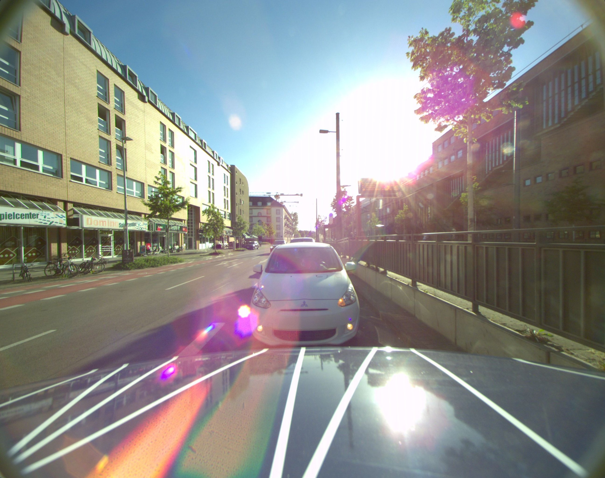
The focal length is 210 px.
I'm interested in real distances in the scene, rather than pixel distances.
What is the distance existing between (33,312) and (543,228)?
39.0 metres

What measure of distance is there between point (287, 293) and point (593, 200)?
29.3 metres

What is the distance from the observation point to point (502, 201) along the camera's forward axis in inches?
1142

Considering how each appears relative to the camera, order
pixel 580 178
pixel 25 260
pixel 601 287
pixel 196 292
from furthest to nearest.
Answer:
pixel 580 178, pixel 25 260, pixel 196 292, pixel 601 287

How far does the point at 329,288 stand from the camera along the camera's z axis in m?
3.29

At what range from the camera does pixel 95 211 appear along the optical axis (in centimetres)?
1795

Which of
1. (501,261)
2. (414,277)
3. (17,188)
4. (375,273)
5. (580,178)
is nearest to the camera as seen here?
(501,261)

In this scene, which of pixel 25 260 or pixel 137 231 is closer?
pixel 25 260

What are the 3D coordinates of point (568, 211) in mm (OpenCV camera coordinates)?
(23971, -2740, 19234)

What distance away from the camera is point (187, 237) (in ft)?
112

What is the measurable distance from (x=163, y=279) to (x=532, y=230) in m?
37.2

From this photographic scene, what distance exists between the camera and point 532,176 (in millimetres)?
25134

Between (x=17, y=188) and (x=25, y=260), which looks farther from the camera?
(x=25, y=260)

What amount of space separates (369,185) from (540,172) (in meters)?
29.5

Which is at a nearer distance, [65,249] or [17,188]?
[17,188]

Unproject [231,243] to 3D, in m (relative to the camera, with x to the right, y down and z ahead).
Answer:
(-14.67, 0.50, 43.06)

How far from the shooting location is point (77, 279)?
1093cm

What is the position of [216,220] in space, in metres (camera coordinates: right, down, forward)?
(-11.16, -2.70, 27.11)

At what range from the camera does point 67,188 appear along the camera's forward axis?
51.3 ft

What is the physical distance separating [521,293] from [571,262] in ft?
40.7

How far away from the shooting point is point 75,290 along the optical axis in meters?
8.23

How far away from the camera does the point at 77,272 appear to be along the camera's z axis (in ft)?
36.4

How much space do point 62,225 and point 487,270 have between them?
2266cm
